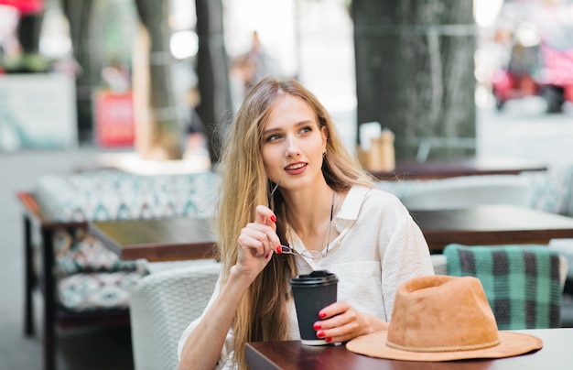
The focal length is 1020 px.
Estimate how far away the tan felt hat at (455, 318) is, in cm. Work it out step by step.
Opposite edges: (347, 344), (542, 342)
Physical size ≈ 39.6 cm
Apparent size = √((542 - 347)² + (344 - 342)²) = 195 px
Distance = focal length · physical size / apparent size = 1020 · 39.6 / 195 = 207.1 cm
